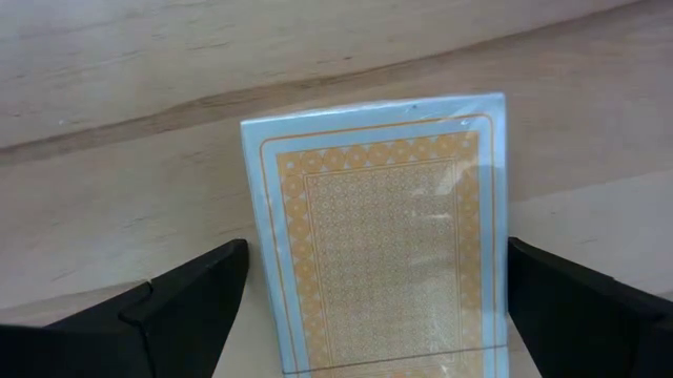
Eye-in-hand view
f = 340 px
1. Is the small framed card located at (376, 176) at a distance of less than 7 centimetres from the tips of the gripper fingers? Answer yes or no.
yes
